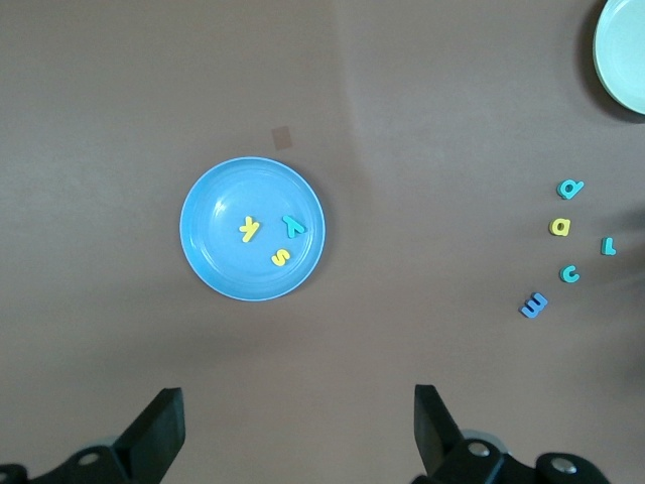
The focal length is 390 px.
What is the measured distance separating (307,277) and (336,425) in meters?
0.234

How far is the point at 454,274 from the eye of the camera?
22.47 inches

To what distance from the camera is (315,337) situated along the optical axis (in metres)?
0.579

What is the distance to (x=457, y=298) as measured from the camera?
575 mm

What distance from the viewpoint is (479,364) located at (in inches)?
23.18

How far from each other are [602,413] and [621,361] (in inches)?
3.47

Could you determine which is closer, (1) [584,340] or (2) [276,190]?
(2) [276,190]

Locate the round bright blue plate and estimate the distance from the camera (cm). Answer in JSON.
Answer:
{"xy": [254, 229], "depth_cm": 54.9}

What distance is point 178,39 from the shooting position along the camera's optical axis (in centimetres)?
52.3

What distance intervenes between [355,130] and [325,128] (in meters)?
0.042

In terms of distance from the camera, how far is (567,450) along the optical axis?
0.609 meters

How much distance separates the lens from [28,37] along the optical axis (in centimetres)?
52.0

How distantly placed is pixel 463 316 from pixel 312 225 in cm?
26.0

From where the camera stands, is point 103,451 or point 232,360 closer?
point 103,451

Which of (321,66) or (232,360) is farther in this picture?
(232,360)

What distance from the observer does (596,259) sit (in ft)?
1.875

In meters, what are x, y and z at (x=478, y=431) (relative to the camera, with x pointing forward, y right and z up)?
(0.603, 0.237, -0.287)

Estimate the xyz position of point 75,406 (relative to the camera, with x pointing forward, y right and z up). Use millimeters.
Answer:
(585, -379, -243)
